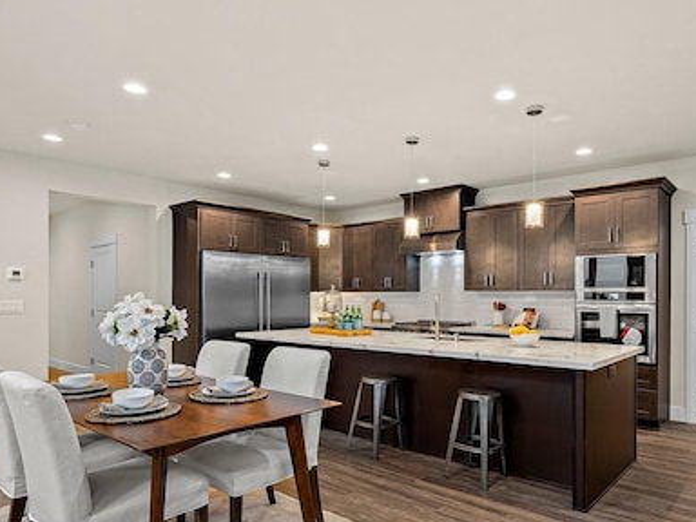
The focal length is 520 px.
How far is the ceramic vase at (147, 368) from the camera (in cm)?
265.4
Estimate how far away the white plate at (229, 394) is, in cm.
260.7
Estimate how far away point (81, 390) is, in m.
2.672
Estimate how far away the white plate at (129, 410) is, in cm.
223.3
